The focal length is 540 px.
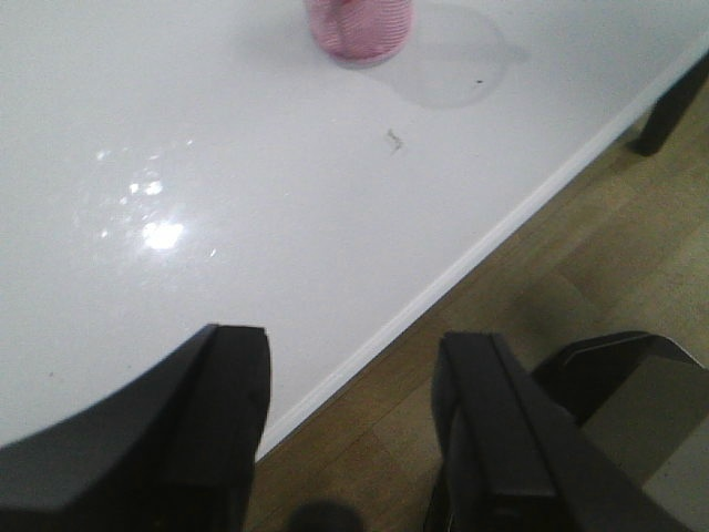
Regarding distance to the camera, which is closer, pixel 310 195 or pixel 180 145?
pixel 310 195

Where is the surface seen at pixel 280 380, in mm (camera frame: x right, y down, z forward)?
(-46, 85, 334)

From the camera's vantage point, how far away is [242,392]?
0.093 metres

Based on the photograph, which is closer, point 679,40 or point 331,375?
point 331,375

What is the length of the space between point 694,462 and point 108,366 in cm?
62.1

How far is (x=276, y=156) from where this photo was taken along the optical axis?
0.387 m

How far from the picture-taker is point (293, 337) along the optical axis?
0.342 metres

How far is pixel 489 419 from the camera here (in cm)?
8.6

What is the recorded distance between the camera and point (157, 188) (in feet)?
1.274

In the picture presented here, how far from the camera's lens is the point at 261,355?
104 mm

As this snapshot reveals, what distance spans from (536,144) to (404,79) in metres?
0.105

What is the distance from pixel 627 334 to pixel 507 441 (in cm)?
108.1

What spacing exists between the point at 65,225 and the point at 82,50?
0.151 meters

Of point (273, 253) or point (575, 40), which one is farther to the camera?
point (575, 40)

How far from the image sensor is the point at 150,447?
7.7 cm

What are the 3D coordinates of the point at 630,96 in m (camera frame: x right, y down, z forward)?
(0.187, -0.098, 0.372)

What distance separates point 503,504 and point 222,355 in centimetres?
5.6

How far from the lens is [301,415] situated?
32.6cm

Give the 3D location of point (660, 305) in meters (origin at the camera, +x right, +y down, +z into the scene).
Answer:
(0.596, 0.125, 1.069)

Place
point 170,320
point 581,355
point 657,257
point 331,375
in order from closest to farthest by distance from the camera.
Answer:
point 331,375
point 170,320
point 581,355
point 657,257

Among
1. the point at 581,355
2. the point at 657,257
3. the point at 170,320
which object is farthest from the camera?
the point at 657,257

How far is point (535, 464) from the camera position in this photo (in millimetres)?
77

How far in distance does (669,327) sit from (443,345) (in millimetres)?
1122
